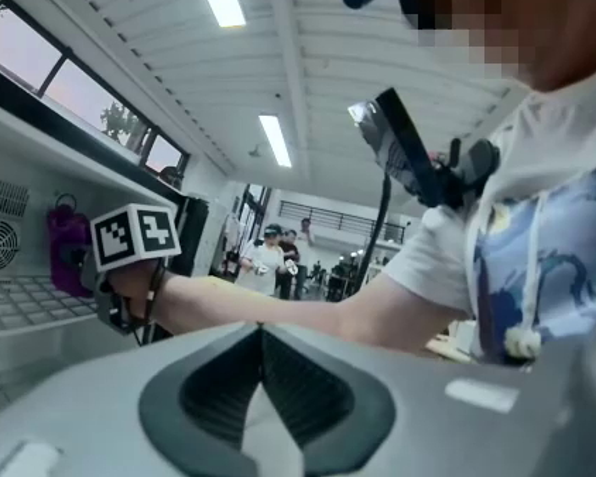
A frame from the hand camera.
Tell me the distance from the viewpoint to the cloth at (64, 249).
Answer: 19 cm
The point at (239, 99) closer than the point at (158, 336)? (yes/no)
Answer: No
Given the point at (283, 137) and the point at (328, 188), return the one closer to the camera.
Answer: The point at (283, 137)
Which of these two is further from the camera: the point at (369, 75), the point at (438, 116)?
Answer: The point at (438, 116)
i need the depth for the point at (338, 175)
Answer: 363 cm
